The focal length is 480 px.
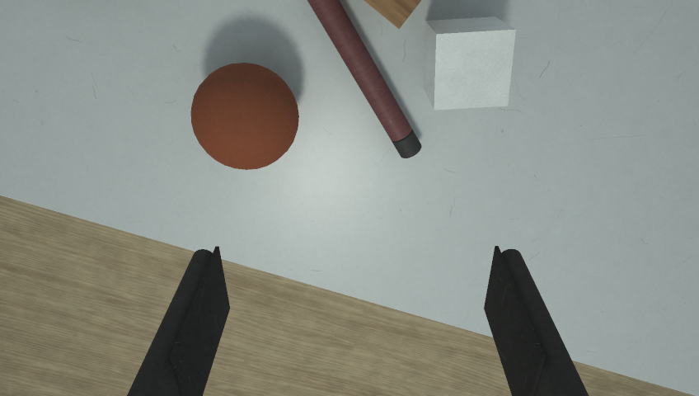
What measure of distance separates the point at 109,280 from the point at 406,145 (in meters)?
1.201

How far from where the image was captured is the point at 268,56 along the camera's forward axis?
274 millimetres

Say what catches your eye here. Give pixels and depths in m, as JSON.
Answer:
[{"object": "ball", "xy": [245, 115], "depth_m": 0.234}, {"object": "cube", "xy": [468, 63], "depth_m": 0.239}, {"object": "marker", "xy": [367, 75], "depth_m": 0.265}]

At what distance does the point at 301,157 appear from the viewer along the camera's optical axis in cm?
30.5

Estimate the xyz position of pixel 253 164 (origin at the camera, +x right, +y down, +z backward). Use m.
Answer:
(-0.050, -0.017, -0.252)

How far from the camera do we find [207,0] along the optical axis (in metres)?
0.260

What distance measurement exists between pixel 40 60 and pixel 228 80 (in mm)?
124

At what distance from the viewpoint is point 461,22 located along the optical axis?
0.833 feet

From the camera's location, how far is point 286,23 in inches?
10.45

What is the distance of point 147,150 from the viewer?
0.302 metres

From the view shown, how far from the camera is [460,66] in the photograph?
0.785 feet

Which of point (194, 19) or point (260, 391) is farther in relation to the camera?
point (260, 391)

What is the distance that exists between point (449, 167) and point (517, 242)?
3.10 inches

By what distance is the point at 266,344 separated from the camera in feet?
4.505

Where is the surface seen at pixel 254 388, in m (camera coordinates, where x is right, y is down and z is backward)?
(-0.287, 0.576, -1.463)

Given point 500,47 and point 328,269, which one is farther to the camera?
point 328,269

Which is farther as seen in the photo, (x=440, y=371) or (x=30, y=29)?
(x=440, y=371)

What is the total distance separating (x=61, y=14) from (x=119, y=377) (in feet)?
4.699
